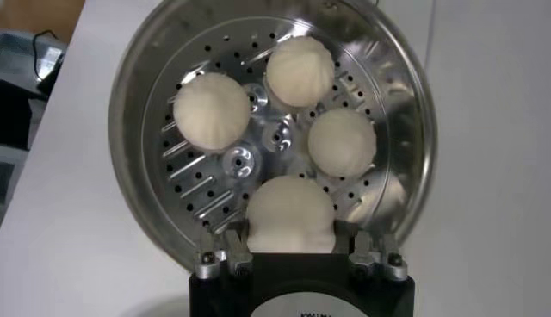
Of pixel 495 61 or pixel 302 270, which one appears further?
pixel 495 61

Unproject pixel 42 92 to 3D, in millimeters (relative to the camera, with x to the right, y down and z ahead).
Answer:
(-709, -201, 838)

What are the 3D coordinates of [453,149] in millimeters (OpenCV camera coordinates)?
(336, -20, 538)

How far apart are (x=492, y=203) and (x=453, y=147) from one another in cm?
13.3

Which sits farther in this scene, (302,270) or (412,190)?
(412,190)

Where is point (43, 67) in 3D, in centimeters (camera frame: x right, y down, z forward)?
(-78.8, -30.8, 93.6)

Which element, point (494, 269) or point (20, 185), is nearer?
point (20, 185)

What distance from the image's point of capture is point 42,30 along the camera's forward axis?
1.086 metres

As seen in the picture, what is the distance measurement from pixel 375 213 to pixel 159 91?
270 mm

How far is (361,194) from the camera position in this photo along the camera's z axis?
1.072 feet

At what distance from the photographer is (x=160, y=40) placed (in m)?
0.259

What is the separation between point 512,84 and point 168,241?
722 mm

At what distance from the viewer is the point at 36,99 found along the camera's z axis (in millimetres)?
816

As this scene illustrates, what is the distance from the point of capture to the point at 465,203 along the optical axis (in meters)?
0.528

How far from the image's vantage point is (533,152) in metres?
0.576

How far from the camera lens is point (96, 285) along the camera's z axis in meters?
0.390

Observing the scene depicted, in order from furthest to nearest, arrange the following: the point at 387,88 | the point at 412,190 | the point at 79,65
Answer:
1. the point at 79,65
2. the point at 387,88
3. the point at 412,190

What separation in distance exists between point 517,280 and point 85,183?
76.5 cm

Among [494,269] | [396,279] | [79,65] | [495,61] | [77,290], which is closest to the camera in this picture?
[396,279]

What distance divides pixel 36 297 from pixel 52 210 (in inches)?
4.49

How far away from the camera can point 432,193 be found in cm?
51.7

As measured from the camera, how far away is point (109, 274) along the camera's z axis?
395mm

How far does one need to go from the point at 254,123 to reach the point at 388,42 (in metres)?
0.161
